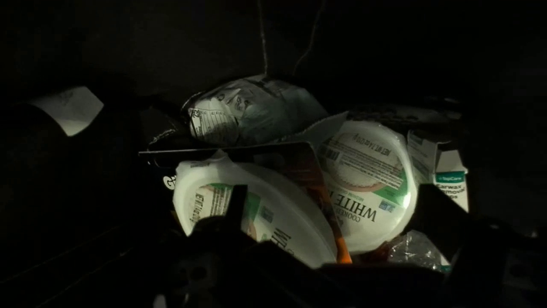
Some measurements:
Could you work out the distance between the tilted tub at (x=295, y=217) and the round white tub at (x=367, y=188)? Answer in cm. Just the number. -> 14.6
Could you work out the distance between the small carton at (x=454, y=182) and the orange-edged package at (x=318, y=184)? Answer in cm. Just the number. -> 11.5
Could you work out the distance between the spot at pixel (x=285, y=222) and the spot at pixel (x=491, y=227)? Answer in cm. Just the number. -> 11.4
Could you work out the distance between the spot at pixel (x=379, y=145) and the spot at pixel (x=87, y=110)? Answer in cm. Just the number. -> 23.8
